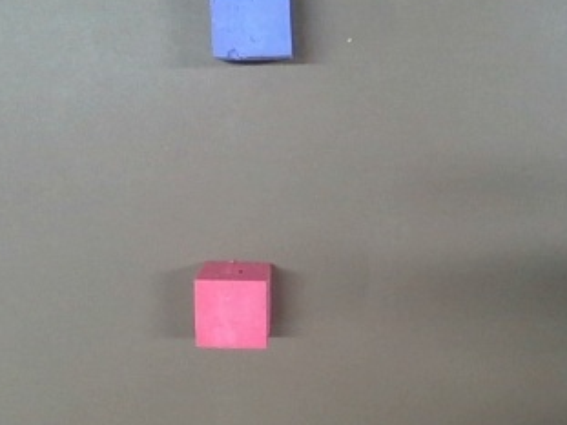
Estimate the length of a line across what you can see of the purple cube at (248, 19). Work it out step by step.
True size ≈ 6.5 cm
Opposite edges: (211, 21), (294, 18)
Size in the image = √((294 - 211)² + (21 - 18)²) = 83 px
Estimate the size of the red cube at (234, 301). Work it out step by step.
True size ≈ 7.6 cm
Opposite edges: (234, 261), (234, 349)
Size in the image = 349 - 261 = 88 px
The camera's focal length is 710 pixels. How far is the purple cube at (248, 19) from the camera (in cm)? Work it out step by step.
Depth = focal length · true size / size in the image = 710 · 6.5 / 83 = 55.6 cm
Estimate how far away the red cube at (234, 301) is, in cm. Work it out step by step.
Depth = focal length · true size / size in the image = 710 · 7.6 / 88 = 61.3 cm
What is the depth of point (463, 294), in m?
0.64
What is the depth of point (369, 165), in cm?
62.2
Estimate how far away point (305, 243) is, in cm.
63.5
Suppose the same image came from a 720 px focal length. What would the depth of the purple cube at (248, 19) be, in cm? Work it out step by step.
Depth = focal length · true size / size in the image = 720 · 6.5 / 83 = 56.4 cm
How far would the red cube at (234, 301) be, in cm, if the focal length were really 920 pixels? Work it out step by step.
Depth = focal length · true size / size in the image = 920 · 7.6 / 88 = 79.5 cm
